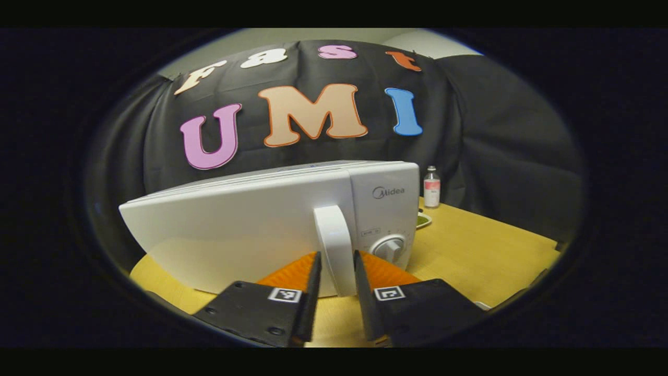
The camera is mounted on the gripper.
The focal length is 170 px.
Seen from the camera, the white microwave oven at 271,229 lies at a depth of 14 centimeters.
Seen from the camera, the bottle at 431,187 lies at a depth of 53 centimeters.
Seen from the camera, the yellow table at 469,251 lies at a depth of 25 centimeters.
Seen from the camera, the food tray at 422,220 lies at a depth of 43 centimeters.
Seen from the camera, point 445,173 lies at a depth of 60 centimeters.
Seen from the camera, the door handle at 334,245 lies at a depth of 12 centimeters.
